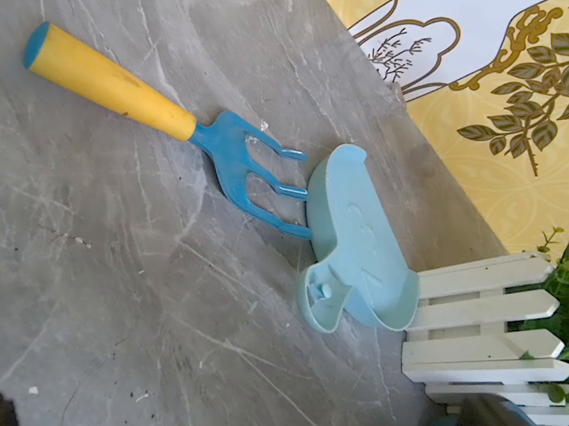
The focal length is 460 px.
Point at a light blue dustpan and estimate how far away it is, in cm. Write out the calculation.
Location: (353, 252)
Edge pixels: (357, 146), (357, 320)
Span in the image = 320 - 146 = 174 px
Physical span: about 15.0 cm
Distance = focal length * physical span / span in the image = 460 * 15.0 / 174 = 39.7 cm
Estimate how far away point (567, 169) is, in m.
0.593
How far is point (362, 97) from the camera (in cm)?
50.6
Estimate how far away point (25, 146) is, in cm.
23.0
